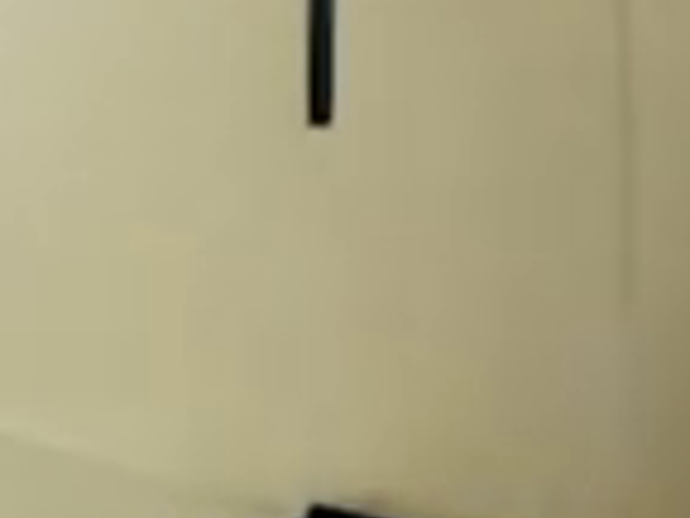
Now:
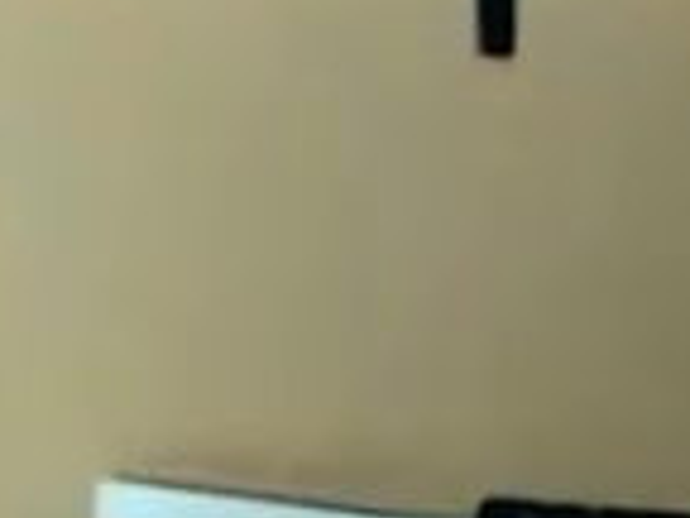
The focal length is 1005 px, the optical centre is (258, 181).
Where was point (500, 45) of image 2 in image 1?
[322, 116]
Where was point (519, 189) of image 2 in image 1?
[328, 240]
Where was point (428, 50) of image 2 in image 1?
[271, 123]
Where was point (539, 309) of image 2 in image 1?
[340, 340]
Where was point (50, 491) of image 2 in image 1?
[47, 468]
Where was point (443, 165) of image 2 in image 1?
[278, 221]
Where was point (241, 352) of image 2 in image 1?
[155, 366]
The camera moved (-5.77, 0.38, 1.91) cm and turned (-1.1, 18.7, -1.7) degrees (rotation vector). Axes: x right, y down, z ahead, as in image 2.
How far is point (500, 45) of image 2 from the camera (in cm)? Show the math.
Match in image 1: (322, 116)
Lens distortion: small
Without the rotation = (322, 116) rotated by (1.1, -18.7, 1.7) degrees = (-10, 91)
Parallax in x = -10 - 500 = -510 px
Pixels from centre = -10 - 258 = -268 px
Depth = (focal length * move right - pixels from centre * move ahead) / parallax = (1005 * (-5.77) - (-268) * 1.91) / (-510) = (-5798.85 - (-511.88)) / (-510) = -5286.97 / (-510) = 10.4 cm
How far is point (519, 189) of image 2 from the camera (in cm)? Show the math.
Match in image 1: (328, 240)
Lens distortion: small
Without the rotation = (328, 240) rotated by (1.1, -18.7, 1.7) degrees = (-7, 219)
Parallax in x = -7 - 519 = -526 px
Pixels from centre = -7 - 258 = -265 px
Depth = (focal length * move right - pixels from centre * move ahead) / parallax = (1005 * (-5.77) - (-265) * 1.91) / (-526) = (-5798.85 - (-506.15)) / (-526) = -5292.7 / (-526) = 10.1 cm
